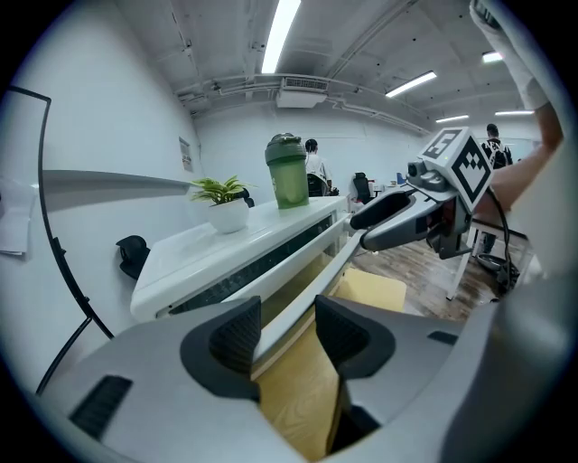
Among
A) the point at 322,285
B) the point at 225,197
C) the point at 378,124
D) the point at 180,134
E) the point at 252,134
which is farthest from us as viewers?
the point at 378,124

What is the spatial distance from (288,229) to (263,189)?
290.3cm

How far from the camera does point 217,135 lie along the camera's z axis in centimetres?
237.5

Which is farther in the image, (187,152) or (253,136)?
(253,136)

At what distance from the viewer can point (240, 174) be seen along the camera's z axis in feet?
8.954

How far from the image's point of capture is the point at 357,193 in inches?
133.61

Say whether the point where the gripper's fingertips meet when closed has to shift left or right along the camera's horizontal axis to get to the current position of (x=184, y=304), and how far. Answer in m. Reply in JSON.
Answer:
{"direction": "left", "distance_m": 0.113}

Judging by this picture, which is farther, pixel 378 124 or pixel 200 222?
pixel 378 124

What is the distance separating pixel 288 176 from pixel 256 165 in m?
2.857

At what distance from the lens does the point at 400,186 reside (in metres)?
0.181

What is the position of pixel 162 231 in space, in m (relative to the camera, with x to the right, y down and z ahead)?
(-1.359, 0.039, 1.189)

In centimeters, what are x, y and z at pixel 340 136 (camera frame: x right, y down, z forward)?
(139.5, -235.5, 294.7)

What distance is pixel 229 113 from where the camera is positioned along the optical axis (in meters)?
2.289

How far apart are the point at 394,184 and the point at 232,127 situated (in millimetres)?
4102

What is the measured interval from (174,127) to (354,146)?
12.831 ft

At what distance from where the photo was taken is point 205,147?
7.851ft

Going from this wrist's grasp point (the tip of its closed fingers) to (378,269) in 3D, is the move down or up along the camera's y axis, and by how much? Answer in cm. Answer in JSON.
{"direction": "down", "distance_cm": 41.9}

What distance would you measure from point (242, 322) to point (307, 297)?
0.193 ft

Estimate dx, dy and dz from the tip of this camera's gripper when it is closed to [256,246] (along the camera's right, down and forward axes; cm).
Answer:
(-4.2, -3.3, 4.5)

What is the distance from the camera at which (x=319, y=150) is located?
9.656ft

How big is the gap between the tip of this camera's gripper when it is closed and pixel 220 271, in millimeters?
76

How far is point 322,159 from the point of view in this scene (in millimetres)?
1732

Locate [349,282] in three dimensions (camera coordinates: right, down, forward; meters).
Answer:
(0.204, 0.176, 0.402)

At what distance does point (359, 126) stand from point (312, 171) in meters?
2.968

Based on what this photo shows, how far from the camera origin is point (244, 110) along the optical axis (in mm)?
2340

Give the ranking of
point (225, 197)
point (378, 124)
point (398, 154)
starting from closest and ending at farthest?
point (225, 197) < point (378, 124) < point (398, 154)
